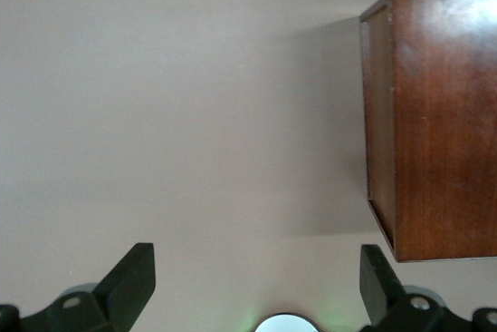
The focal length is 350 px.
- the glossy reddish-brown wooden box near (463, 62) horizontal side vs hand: right
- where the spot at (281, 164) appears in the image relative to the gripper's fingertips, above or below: above
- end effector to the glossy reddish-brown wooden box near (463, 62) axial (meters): 0.258
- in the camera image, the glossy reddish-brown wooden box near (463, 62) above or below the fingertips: above
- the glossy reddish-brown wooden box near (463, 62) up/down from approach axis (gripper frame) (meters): up: 0.120
